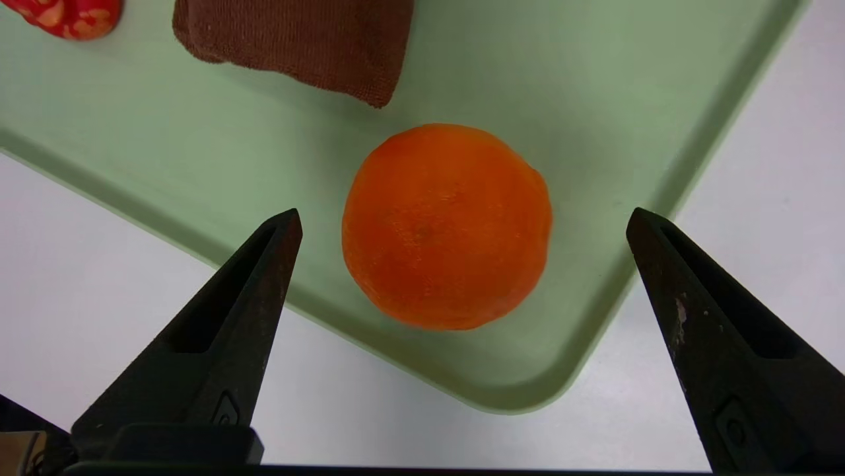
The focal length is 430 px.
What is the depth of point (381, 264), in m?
0.132
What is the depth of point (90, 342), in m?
0.234
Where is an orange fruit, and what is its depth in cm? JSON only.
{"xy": [447, 226], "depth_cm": 12.5}
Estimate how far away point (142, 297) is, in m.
0.226
